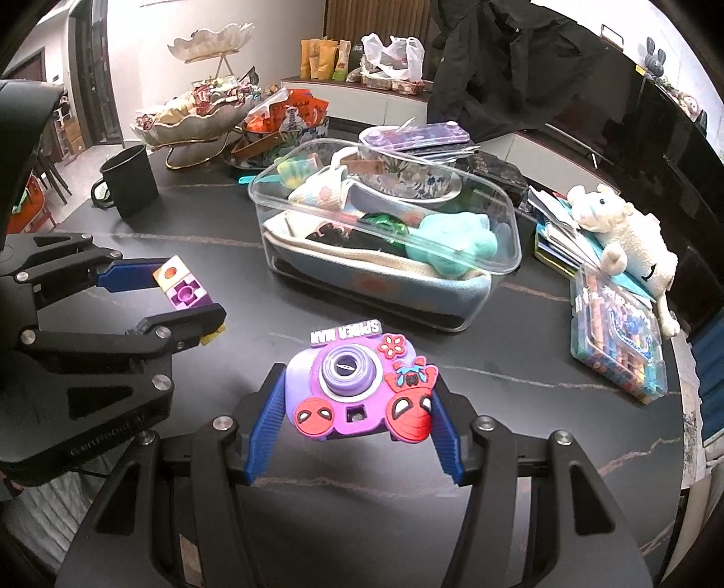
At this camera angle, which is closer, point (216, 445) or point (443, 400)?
point (216, 445)

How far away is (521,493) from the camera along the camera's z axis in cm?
15.6

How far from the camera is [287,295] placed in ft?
0.88

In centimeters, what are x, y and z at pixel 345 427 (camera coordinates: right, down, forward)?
(-0.3, 5.0, 9.6)

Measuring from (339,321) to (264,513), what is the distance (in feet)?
0.58

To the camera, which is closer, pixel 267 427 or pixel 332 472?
pixel 267 427

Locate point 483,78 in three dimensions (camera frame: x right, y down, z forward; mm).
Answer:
(610, -1025, 912)

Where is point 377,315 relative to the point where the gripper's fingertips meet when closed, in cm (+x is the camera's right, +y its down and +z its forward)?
(2.0, -1.8, 13.3)

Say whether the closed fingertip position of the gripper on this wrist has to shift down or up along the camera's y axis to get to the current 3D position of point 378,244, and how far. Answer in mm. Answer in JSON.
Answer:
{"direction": "up", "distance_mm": 79}

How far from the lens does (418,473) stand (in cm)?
17.3

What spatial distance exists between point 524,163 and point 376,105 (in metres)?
0.80

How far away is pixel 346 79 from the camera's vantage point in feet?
3.96

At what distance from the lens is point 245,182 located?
351 mm

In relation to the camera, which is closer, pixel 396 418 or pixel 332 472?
pixel 396 418

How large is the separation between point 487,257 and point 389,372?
0.16m

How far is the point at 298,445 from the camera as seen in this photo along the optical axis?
0.18 m

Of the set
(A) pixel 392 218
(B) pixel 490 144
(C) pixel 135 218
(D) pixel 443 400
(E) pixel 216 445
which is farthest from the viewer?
(B) pixel 490 144

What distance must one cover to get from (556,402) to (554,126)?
1619 millimetres

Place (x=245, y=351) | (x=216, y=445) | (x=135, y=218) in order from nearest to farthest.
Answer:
1. (x=216, y=445)
2. (x=245, y=351)
3. (x=135, y=218)

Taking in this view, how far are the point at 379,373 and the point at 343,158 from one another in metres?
0.31

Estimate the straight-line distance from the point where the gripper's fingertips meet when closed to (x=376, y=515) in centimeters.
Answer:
12.4

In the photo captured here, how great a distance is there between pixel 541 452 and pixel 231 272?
0.30 meters

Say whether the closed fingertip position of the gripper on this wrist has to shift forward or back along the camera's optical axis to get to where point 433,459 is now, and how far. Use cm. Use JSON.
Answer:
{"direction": "forward", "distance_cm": 5.1}

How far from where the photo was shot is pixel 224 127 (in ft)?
1.31

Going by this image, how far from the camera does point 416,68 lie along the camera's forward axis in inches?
40.99

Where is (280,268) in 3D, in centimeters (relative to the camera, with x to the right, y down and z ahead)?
(-7.6, -2.7, 28.0)

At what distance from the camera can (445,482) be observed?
0.17 metres
